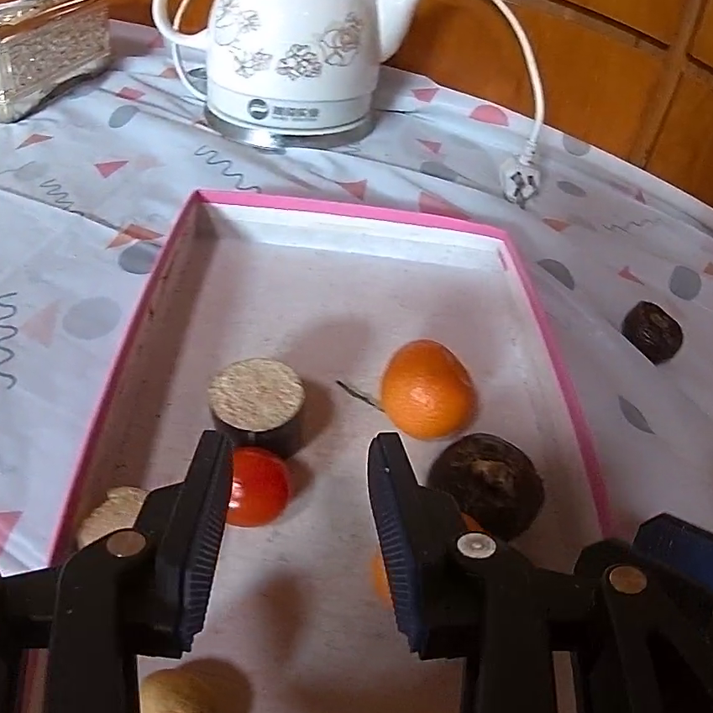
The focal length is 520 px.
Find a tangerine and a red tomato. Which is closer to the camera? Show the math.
Tangerine: at (426, 389), depth ~ 19.0 cm
Red tomato: at (258, 486), depth ~ 16.6 cm
Depths: 16.6 < 19.0
Answer: red tomato
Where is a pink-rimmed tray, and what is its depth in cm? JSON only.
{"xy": [358, 298], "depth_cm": 27.3}
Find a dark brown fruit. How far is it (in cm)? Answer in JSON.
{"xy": [495, 475], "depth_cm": 16.8}
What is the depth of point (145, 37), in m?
0.576
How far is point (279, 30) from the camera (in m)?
0.343
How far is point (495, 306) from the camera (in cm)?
27.9
